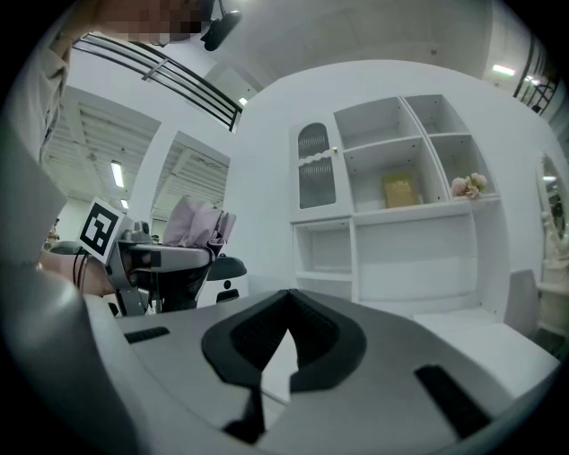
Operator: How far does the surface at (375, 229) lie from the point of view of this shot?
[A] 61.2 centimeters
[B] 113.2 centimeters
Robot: A
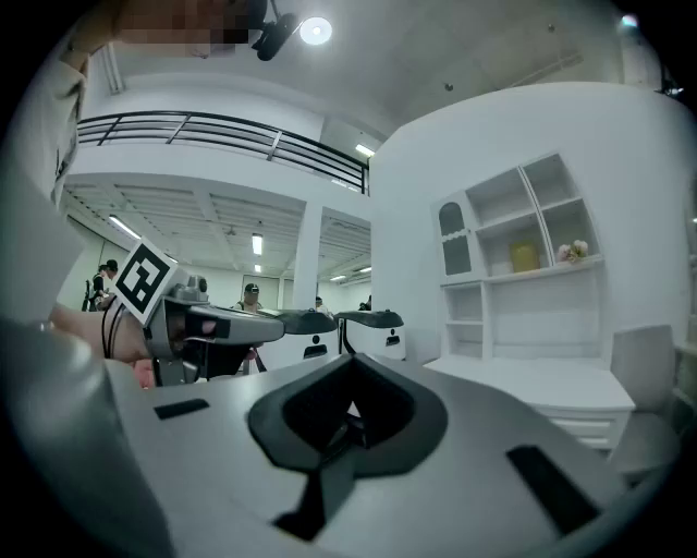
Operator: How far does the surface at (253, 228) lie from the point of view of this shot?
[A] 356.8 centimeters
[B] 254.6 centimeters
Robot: B
